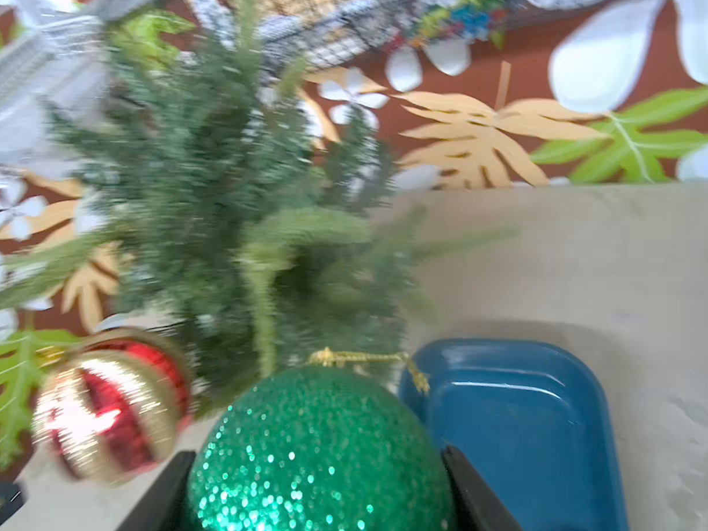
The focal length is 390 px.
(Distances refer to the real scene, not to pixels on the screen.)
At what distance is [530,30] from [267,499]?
500mm

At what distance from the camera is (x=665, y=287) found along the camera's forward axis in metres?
0.429

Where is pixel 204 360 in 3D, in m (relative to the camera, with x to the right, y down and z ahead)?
(-0.096, 0.056, 0.241)

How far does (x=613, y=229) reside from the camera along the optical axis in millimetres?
485

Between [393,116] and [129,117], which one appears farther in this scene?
[393,116]

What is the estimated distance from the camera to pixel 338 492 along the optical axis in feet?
0.221

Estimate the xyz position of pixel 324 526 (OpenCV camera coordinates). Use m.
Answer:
(-0.005, 0.040, 0.065)

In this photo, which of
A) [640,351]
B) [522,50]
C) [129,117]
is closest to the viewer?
[129,117]

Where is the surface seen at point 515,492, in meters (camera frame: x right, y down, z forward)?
(0.138, 0.184, 0.366)

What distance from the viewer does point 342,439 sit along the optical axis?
0.237 ft

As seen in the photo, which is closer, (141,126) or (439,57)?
(141,126)

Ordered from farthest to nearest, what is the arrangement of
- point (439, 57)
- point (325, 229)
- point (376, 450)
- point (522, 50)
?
point (439, 57)
point (522, 50)
point (325, 229)
point (376, 450)

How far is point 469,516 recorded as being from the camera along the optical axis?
73mm

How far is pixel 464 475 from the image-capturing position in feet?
0.266

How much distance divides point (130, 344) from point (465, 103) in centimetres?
47.7

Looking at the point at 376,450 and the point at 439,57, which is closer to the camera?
the point at 376,450

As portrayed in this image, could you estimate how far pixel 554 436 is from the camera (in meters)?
0.379

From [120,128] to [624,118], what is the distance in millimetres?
519

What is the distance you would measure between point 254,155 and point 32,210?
0.612 meters

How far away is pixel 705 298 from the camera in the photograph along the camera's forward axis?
411 millimetres

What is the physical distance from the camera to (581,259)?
1.561ft

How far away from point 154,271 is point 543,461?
0.358 metres
